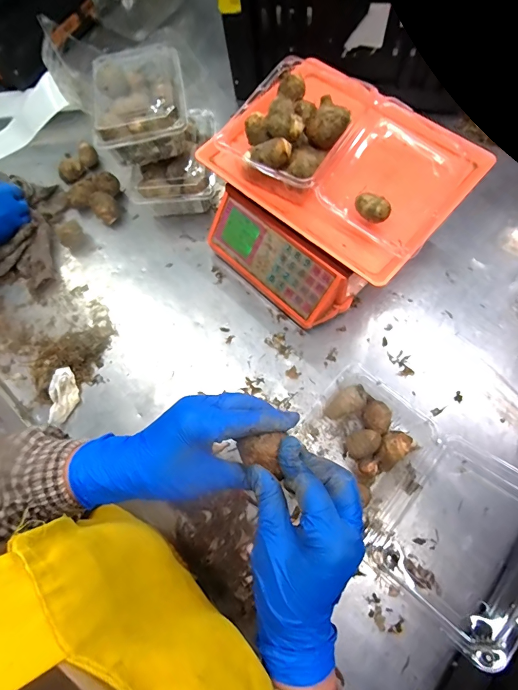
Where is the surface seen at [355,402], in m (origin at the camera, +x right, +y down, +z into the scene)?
(0.118, 0.070, 0.440)

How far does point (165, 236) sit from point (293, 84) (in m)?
0.28

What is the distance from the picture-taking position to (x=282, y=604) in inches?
9.23

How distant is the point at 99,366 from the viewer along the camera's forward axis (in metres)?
0.51

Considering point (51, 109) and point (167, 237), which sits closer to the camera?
point (167, 237)

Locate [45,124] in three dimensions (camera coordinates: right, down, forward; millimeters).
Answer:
(-379, -392, 636)

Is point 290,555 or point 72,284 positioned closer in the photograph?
point 290,555

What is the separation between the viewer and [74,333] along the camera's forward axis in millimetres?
521

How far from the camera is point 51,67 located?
0.59m

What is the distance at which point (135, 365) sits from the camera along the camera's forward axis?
50.5 centimetres

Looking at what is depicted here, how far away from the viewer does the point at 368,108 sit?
16.69 inches

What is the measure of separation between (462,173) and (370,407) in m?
0.29

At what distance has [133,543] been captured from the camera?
256mm

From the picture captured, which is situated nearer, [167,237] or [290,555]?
[290,555]

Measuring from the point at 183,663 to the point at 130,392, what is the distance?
13.67 inches

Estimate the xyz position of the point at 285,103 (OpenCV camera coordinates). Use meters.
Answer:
(0.031, -0.278, 0.412)

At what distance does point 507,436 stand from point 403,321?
188mm

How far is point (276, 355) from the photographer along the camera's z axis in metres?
0.50

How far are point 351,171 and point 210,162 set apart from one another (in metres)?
0.18

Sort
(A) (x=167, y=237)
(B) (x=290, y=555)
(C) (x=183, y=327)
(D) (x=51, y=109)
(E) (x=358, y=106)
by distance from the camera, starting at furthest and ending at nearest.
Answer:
1. (D) (x=51, y=109)
2. (A) (x=167, y=237)
3. (C) (x=183, y=327)
4. (E) (x=358, y=106)
5. (B) (x=290, y=555)

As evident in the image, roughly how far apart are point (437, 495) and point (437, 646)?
15.0cm

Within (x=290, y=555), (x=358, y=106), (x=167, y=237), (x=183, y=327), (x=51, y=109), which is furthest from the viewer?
(x=51, y=109)

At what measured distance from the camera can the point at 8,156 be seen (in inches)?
25.27
